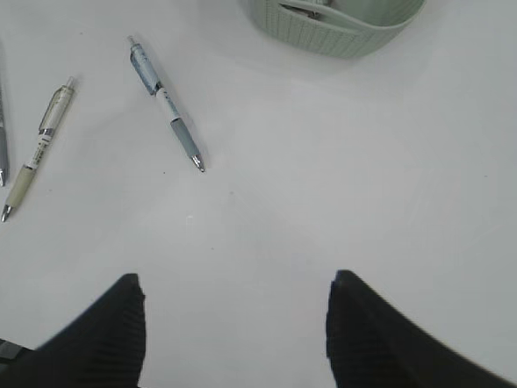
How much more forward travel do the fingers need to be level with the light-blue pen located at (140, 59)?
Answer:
13.2 in.
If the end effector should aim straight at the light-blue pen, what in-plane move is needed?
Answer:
3.3 in to the left and 0.8 in up, then it's aligned.
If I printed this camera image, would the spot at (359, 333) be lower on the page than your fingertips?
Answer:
Yes.
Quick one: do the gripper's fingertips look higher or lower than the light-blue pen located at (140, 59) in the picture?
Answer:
The gripper's fingertips are lower in the picture.
